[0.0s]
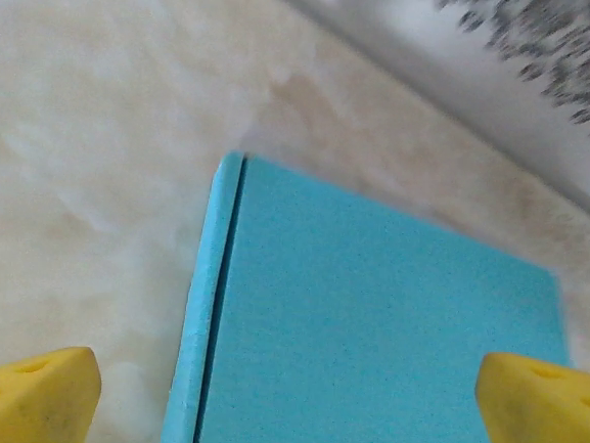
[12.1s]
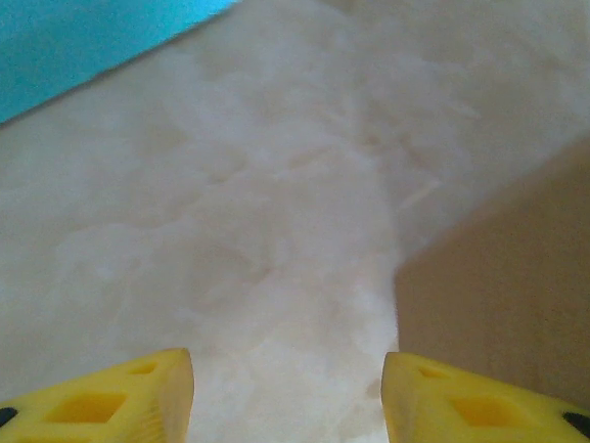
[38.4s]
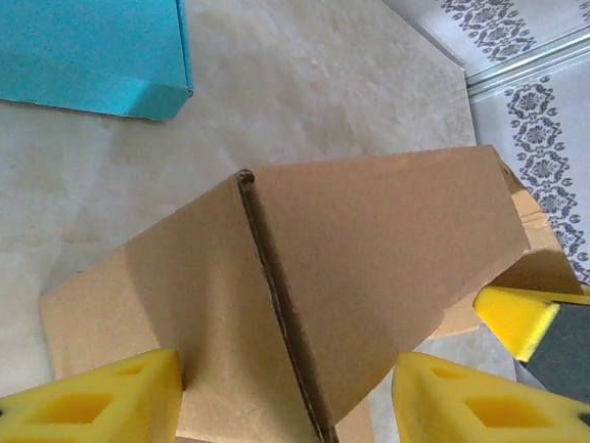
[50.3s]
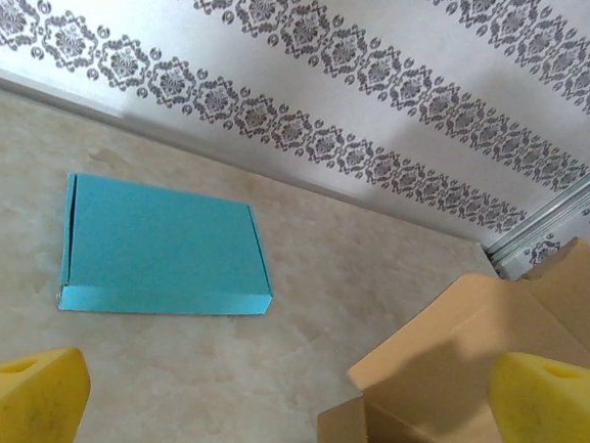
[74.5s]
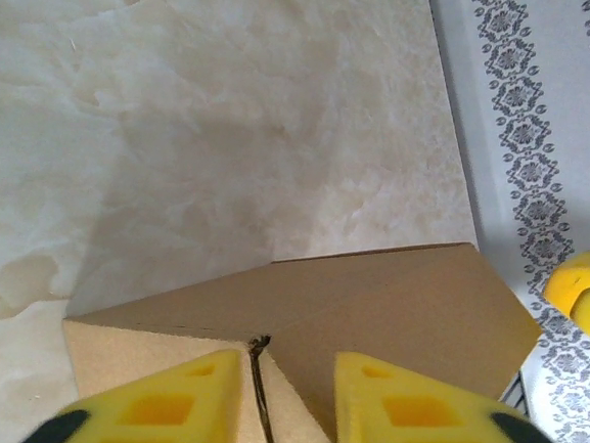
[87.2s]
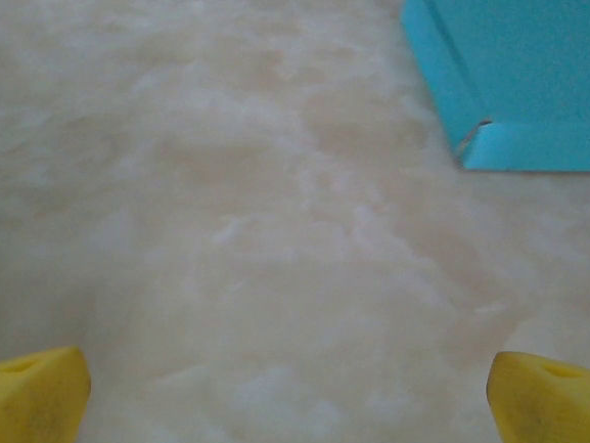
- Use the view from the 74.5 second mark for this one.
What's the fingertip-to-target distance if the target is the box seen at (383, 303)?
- About 5.8 cm straight-line.
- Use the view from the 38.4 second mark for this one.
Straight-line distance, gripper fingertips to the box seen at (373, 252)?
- 3.4 cm in a straight line.
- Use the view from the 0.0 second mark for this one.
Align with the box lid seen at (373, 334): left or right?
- Easy: right.
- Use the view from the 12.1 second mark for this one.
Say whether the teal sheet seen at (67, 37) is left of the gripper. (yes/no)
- Yes.
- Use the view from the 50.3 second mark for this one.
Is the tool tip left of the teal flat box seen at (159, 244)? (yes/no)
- No.
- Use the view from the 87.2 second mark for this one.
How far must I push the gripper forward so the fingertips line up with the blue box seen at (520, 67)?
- 16.7 cm along the approach axis.
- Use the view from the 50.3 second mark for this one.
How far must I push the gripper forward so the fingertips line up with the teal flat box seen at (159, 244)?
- Close to 27.2 cm.
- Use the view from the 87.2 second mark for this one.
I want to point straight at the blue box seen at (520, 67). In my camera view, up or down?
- Up, in the image.
